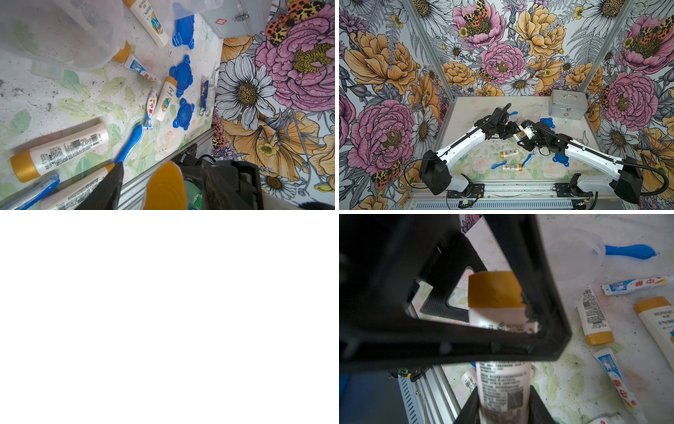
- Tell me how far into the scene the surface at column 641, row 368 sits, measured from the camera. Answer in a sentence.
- The surface at column 641, row 368 sits 19.4 centimeters from the camera.
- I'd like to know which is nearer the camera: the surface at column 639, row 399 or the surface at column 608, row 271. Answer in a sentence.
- Of the surface at column 608, row 271 and the surface at column 639, row 399, the one nearer the lens is the surface at column 639, row 399.
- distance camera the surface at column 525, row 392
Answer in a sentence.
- Relative to the camera, the surface at column 525, row 392 sits at a depth of 7.0 centimeters.
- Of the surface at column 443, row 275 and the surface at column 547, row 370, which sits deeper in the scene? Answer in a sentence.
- Given the surface at column 443, row 275 and the surface at column 547, row 370, the farther one from the lens is the surface at column 547, row 370.
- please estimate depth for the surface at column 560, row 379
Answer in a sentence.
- From the lens, the surface at column 560, row 379 is about 22.4 centimeters away.
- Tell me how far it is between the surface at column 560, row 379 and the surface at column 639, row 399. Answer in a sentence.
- The vector from the surface at column 560, row 379 to the surface at column 639, row 399 has a length of 11.4 centimeters.
